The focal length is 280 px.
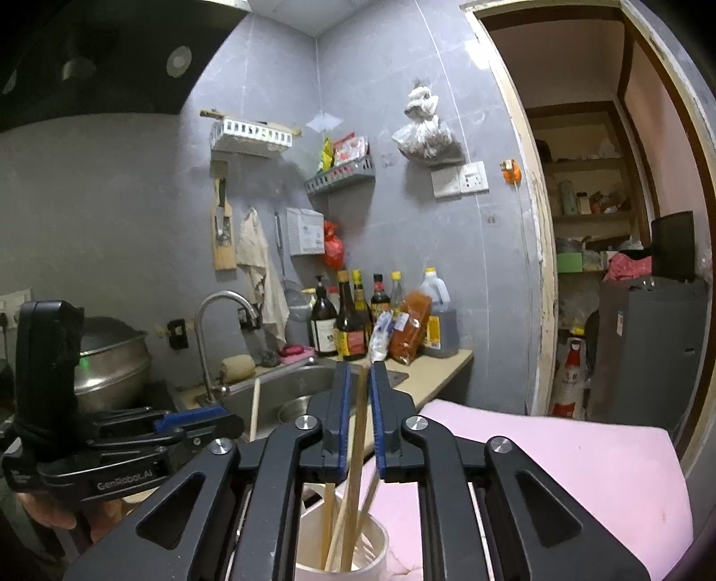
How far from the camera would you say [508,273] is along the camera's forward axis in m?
0.666

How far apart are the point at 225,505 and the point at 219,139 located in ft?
2.789

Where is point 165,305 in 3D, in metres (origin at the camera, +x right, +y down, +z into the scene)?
(-0.503, 0.018, 0.605)

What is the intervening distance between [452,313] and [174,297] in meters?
0.762

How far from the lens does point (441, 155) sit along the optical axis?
67.7 cm

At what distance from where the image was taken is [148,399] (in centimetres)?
42.2

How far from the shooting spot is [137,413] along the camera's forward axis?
149 millimetres

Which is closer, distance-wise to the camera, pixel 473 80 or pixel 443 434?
pixel 443 434

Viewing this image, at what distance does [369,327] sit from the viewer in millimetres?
863

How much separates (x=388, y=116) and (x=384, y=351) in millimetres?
788

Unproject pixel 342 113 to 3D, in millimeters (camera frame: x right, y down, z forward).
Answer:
(-52, -750, 934)

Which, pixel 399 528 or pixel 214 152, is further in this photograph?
pixel 214 152

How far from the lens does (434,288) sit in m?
0.741

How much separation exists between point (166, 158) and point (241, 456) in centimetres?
84.5

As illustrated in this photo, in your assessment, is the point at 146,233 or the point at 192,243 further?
the point at 192,243

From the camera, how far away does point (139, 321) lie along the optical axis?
54.9 centimetres

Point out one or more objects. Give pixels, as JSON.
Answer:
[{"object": "chopstick", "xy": [358, 446]}, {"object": "white holder", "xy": [358, 550]}, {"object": "pink mat", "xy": [581, 465]}]

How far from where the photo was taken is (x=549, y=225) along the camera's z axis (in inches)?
22.86
